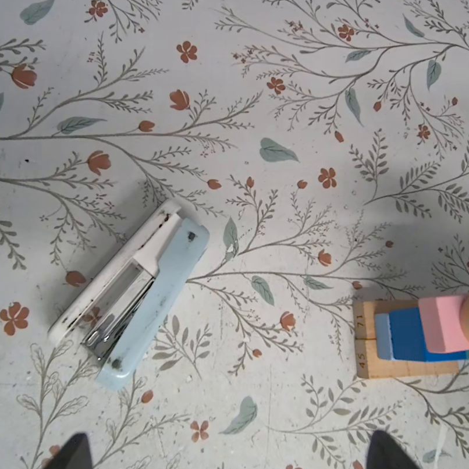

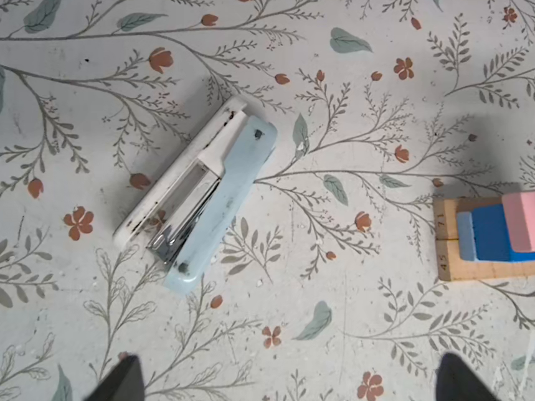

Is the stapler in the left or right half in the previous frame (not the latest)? left
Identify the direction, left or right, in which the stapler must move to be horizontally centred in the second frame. right
